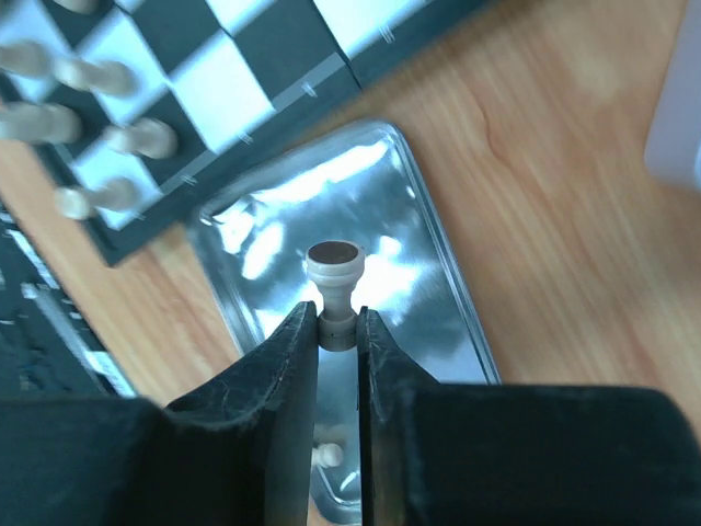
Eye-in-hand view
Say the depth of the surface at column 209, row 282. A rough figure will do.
24 cm, roughly.
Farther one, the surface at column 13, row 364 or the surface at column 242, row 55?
It would be the surface at column 13, row 364.
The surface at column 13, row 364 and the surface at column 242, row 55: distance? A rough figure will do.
approx 26 cm
